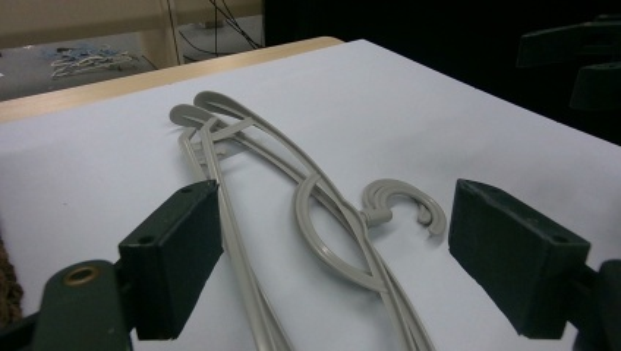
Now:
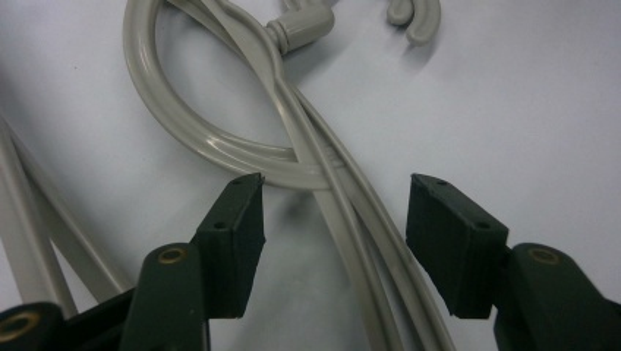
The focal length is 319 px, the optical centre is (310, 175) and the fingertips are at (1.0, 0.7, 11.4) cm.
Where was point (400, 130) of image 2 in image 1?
[423, 278]
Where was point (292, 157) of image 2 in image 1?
[369, 274]
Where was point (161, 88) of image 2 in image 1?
[308, 223]
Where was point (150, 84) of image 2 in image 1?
[304, 220]
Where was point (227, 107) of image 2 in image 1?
[332, 247]
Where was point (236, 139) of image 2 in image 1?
[338, 256]
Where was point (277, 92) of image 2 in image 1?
[364, 243]
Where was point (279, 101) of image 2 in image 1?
[364, 247]
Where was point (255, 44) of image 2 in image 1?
[354, 219]
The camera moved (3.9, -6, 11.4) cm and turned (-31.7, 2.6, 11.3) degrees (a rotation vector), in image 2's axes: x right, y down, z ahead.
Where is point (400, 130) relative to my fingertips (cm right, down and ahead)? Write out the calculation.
In image 1: (423, 278)
Lens distortion: small
Corrected for the turn = (423, 278) rotated by (31.7, -2.6, -11.3) degrees = (406, 75)
Disparity in y = 75 - 130 = -55 px
Pixels from centre = 75 - 175 = -100 px
Depth = (focal length * move down - pixels from centre * move ahead) / disparity = (319 * (-6) - (-100) * 11.4) / (-55) = (-1914 - (-1140)) / (-55) = -774 / (-55) = 14.1 cm
Right of the camera = (x - centre x) * depth / focal length = (400 - 310) * 14.1 / 319 = 4.0 cm
Down from the camera = (y - centre y) * depth / focal length = (130 - 175) * 14.1 / 319 = -2.0 cm
From the fingertips = (right, down, depth) - fingertips = (4.0, -2.0, 14.1) - (1.0, 0.7, 11.4) = (3.0, -2.7, 2.7) cm
Between the fingers? no
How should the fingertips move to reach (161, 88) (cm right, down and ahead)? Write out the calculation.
In image 1: (308, 223)
Lens distortion: small
Corrected for the turn = (308, 223) rotated by (31.7, -2.6, -11.3) degrees = (284, 41)
Disparity in x = 284 - 161 = 123 px
Pixels from centre = 284 - 310 = -26 px
Depth = (focal length * move right - pixels from centre * move ahead) / disparity = (319 * 3.9 - (-26) * 11.4) / 123 = (1244.1 - (-296.4)) / 123 = 1540.5 / 123 = 12.5 cm
Right of the camera = (x - centre x) * depth / focal length = (161 - 310) * 12.5 / 319 = -5.8 cm
Down from the camera = (y - centre y) * depth / focal length = (88 - 175) * 12.5 / 319 = -3.4 cm
From the fingertips = (right, down, depth) - fingertips = (-5.8, -3.4, 12.5) - (1.0, 0.7, 11.4) = (-6.8, -4.1, 1.1) cm
Between the fingers? no
